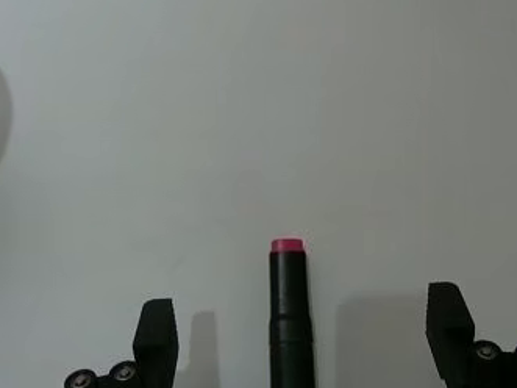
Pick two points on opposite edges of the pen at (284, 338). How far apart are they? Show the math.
Physical span ≈ 1.6 cm
Endpoints: (269, 339), (312, 338)
Apparent span = √((312 - 269)² + (339 - 338)²) = 43 px
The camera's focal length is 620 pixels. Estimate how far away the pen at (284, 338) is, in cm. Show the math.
Depth = focal length × physical span / apparent span = 620 × 1.6 / 43 = 23.1 cm
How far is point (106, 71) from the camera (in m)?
0.27
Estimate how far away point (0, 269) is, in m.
0.24
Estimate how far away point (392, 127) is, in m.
0.28
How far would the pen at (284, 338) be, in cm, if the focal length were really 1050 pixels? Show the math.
Depth = focal length × physical span / apparent span = 1050 × 1.6 / 43 = 39.1 cm
